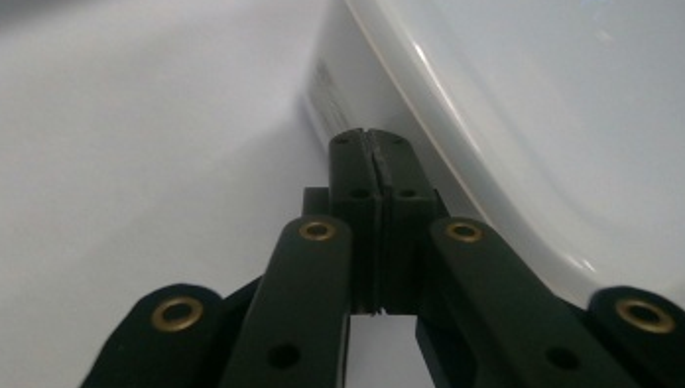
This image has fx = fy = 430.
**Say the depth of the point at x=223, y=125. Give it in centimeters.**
around 13.6 centimeters

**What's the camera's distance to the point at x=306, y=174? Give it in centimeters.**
around 13.9 centimeters

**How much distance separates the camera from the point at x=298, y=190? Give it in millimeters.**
around 136 millimeters

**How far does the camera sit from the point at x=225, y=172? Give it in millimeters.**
around 130 millimeters

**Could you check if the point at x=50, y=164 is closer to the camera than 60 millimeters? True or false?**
false

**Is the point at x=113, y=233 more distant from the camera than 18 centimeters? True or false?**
false

